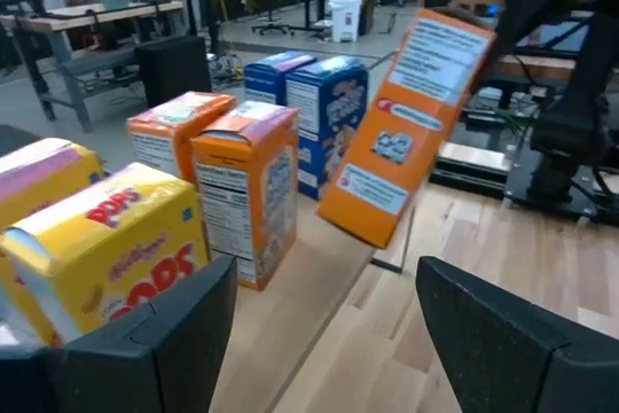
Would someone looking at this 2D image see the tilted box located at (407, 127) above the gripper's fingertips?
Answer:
yes
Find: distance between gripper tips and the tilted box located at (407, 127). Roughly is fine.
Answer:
0.11 metres
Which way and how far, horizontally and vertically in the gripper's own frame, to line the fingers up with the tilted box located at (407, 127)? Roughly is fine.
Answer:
0.04 metres right and 0.03 metres up
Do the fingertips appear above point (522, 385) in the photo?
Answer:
yes
